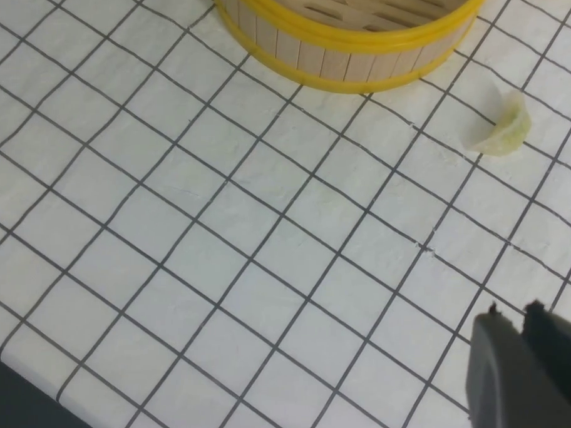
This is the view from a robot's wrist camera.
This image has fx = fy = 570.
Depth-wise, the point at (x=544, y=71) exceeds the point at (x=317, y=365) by 0.086m.
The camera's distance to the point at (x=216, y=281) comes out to 0.390m.
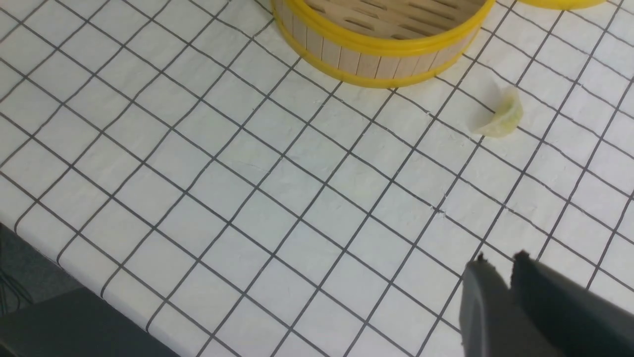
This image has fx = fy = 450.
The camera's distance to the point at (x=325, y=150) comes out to 0.420m.
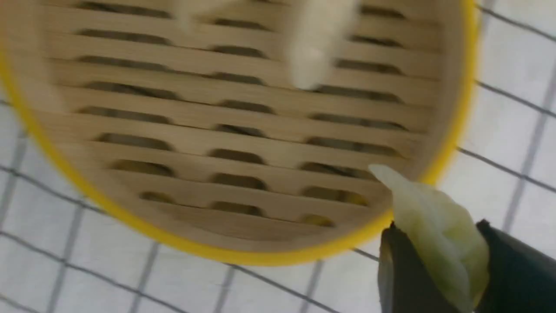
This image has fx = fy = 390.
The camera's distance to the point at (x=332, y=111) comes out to 0.211m.
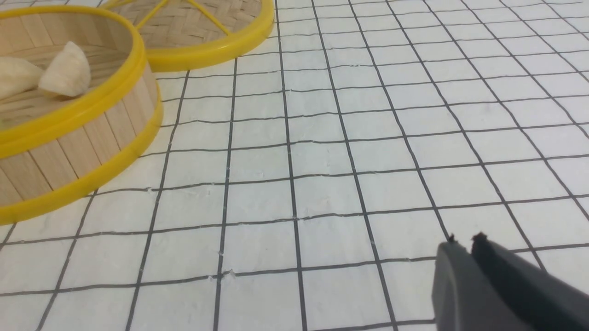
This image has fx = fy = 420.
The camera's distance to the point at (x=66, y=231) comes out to 0.281m.
